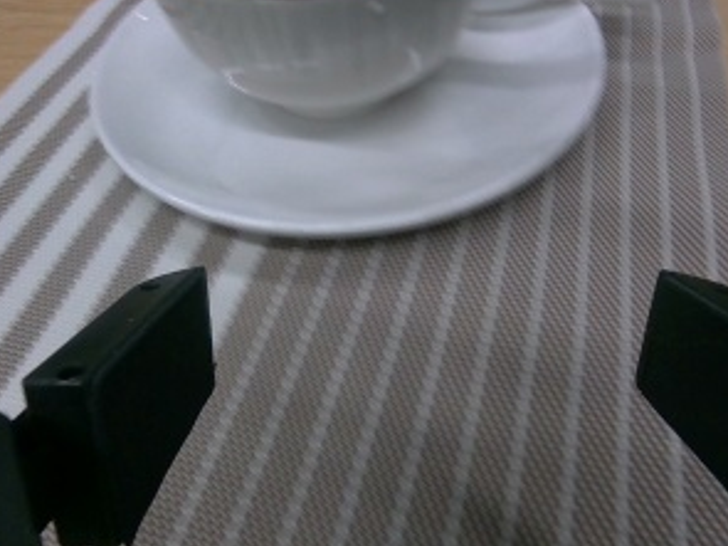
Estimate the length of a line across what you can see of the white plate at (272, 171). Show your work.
Actual span ≈ 17.8 cm
Edge pixels: (94, 117), (588, 122)
Apparent span = √((588 - 94)² + (122 - 117)²) = 494 px
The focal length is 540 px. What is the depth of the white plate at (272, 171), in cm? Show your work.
Depth = focal length · actual span / apparent span = 540 · 17.8 / 494 = 19.5 cm
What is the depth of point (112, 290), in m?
0.175
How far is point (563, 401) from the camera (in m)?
0.145
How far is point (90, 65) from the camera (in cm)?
24.9
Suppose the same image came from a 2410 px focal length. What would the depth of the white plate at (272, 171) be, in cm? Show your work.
Depth = focal length · actual span / apparent span = 2410 · 17.8 / 494 = 86.8 cm
